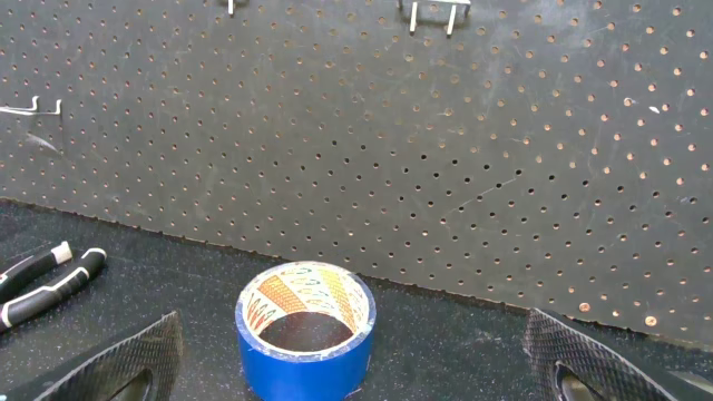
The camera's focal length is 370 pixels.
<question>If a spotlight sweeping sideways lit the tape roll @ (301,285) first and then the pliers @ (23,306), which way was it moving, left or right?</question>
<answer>Left</answer>
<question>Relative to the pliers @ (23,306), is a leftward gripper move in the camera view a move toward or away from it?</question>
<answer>Toward</answer>
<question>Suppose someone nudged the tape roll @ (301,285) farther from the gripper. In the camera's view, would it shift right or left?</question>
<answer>Left</answer>
